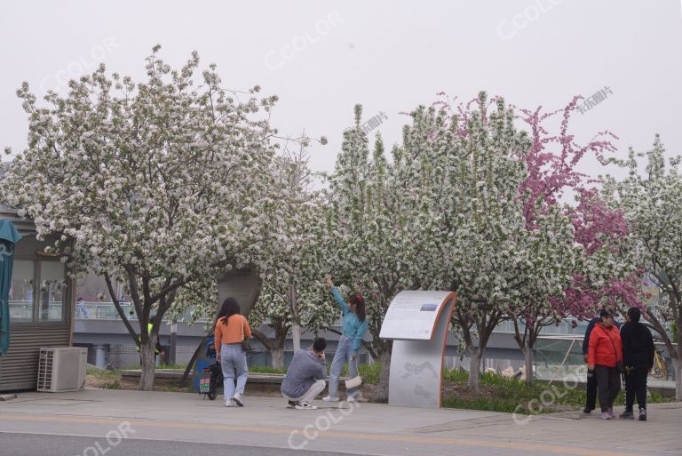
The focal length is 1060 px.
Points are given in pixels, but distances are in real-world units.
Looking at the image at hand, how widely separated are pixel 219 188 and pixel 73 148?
108 inches

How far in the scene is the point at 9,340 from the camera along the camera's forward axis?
57.6 ft

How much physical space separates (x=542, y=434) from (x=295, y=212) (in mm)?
8903

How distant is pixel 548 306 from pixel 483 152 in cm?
335

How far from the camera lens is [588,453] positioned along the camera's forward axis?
1121 cm

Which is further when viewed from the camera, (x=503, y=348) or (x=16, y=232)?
(x=503, y=348)

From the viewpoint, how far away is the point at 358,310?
1733 cm

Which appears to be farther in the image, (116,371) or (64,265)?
(116,371)

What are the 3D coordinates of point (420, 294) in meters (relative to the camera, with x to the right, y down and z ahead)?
(1.29, 1.08, 17.16)

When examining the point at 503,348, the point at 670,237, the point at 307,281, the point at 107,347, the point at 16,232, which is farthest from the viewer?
the point at 107,347

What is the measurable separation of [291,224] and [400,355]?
4324mm

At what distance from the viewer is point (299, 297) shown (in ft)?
86.7

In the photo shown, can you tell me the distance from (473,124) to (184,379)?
26.4 feet

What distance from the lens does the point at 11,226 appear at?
17.1 metres

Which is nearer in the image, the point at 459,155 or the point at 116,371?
the point at 459,155

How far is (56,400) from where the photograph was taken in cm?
1728

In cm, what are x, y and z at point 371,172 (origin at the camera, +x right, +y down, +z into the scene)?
(57, -102, 1969)

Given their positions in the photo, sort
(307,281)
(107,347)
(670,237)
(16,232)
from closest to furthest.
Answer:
(16,232) < (307,281) < (670,237) < (107,347)

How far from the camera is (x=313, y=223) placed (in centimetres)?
1947

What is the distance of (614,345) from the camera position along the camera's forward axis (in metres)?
16.0

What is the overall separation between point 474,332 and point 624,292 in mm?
3998

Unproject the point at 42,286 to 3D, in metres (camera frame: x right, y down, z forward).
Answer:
(-5.31, 1.04, 18.86)

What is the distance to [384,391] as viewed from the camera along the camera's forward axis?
1878cm
